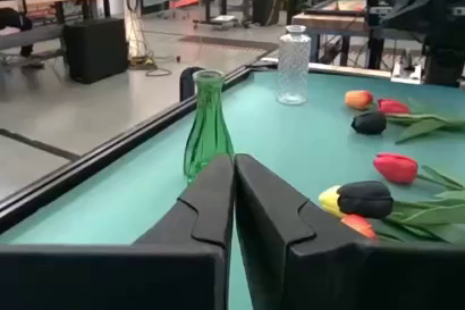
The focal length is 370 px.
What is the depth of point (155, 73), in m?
3.89
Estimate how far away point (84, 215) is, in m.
0.38
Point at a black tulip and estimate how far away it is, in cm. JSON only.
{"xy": [370, 123], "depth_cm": 52.7}
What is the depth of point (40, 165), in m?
2.17
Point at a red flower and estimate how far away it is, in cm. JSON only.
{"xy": [397, 167], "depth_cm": 40.8}
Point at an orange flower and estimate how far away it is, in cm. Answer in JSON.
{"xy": [360, 99], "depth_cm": 61.2}
